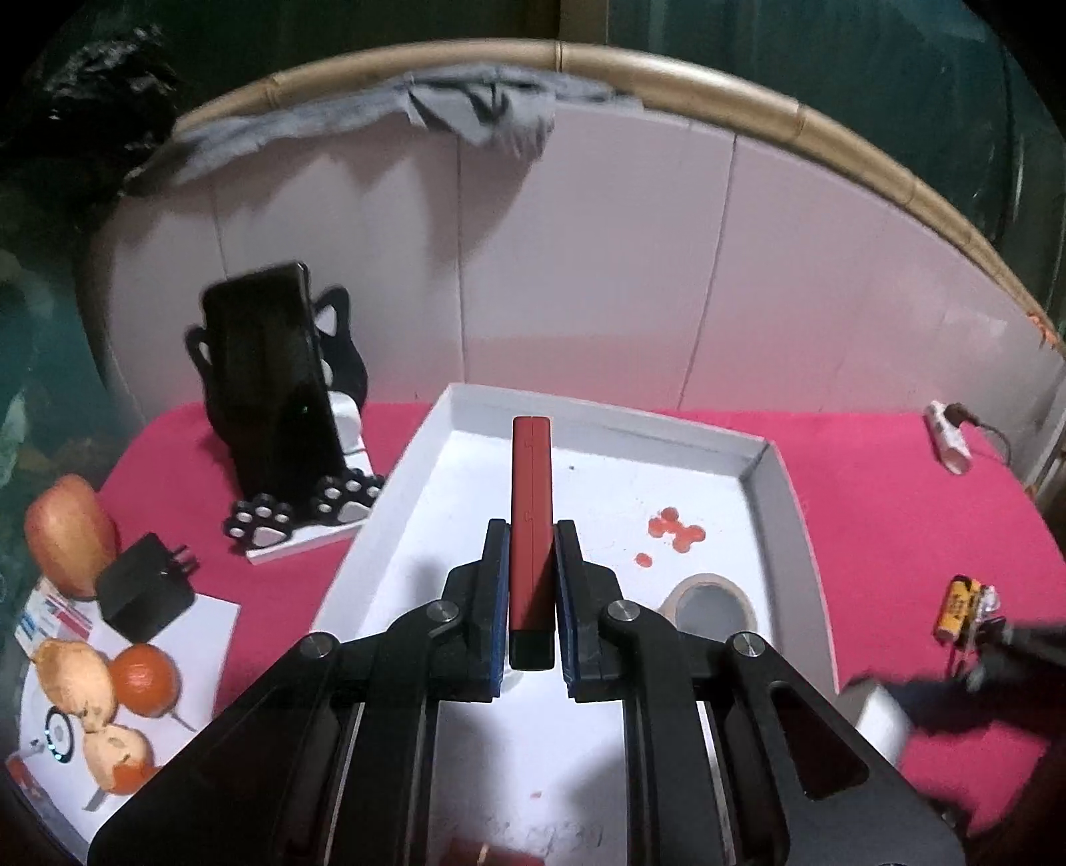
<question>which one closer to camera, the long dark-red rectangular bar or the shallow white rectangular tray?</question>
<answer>long dark-red rectangular bar</answer>
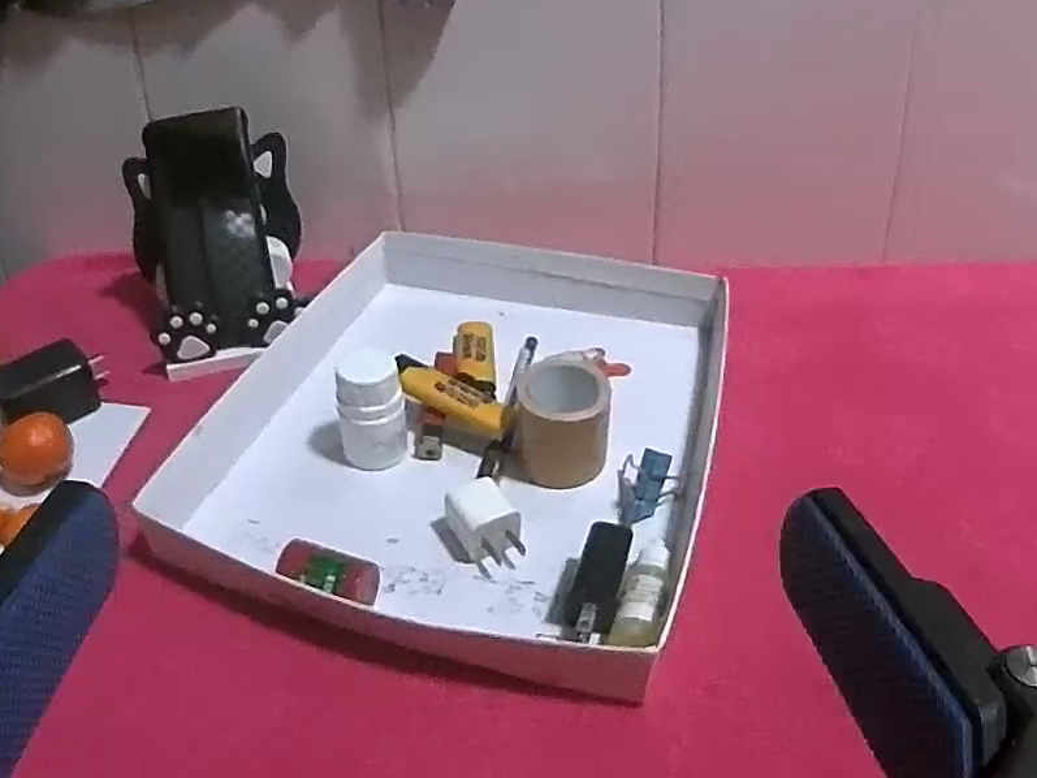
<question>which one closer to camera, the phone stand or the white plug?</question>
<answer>white plug</answer>
